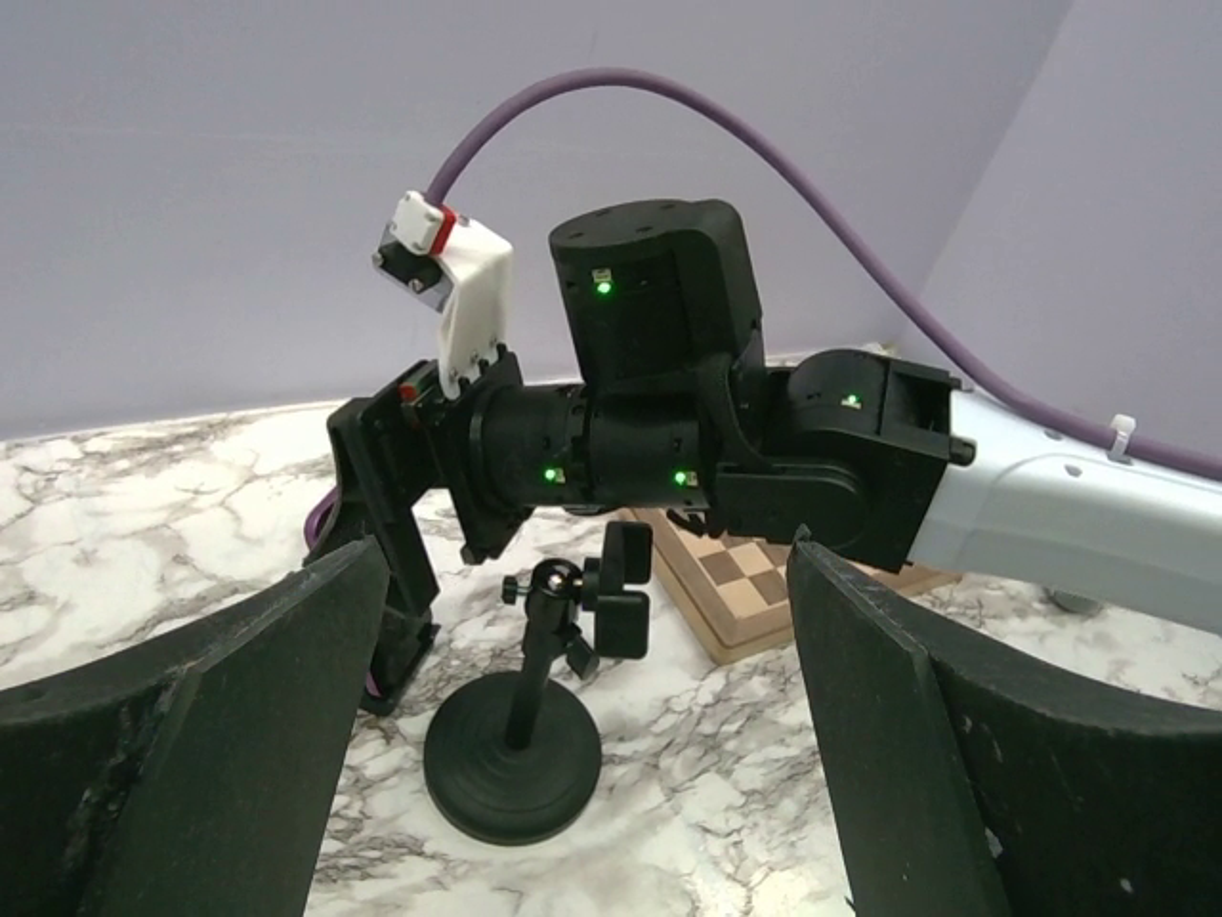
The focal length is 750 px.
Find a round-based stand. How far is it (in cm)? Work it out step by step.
Position in the image: (510, 797)
Edge pixels: (424, 759), (600, 759)
Size in pixels = 600 − 424 = 176 px
Actual size ≈ 10.9 cm
Depth = focal length × actual size / size in pixels = 750 × 10.9 / 176 = 46.4 cm
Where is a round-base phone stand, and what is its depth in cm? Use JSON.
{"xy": [510, 744], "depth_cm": 46.0}
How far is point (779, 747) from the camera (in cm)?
52.4
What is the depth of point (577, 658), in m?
0.37
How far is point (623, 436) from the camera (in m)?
0.30
